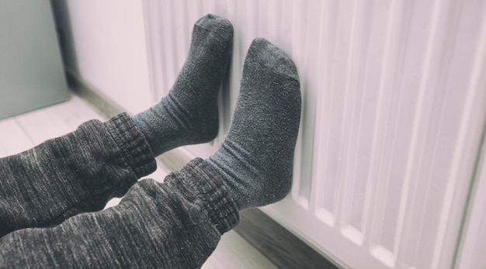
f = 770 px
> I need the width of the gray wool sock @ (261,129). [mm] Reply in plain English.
98mm
